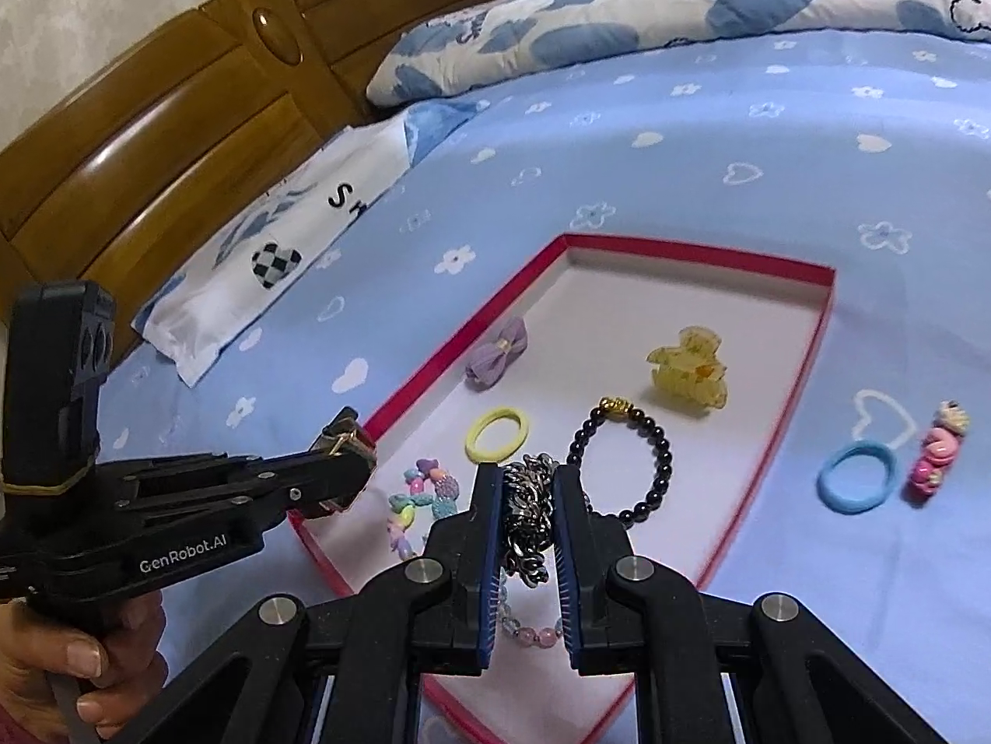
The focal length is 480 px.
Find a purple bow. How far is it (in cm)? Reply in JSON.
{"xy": [492, 358], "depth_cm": 29.9}
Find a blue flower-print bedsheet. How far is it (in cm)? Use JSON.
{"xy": [859, 119], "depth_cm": 35.6}
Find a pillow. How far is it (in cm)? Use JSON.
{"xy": [241, 271], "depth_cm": 58.8}
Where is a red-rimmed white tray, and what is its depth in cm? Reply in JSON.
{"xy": [596, 299], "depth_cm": 32.9}
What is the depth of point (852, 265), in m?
0.251
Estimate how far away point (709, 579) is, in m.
0.158
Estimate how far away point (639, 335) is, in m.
0.289
